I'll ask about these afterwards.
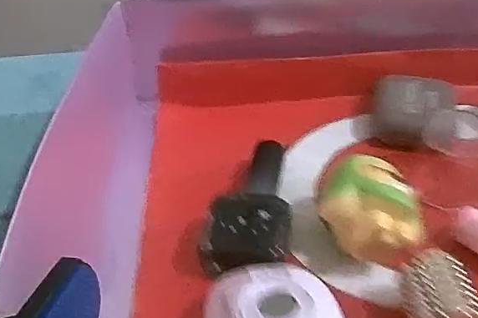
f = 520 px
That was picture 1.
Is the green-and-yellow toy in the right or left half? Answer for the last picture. right
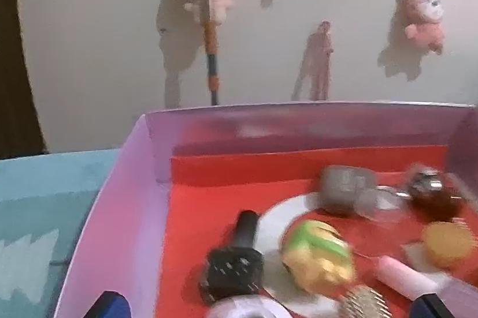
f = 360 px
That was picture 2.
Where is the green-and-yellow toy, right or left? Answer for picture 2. right
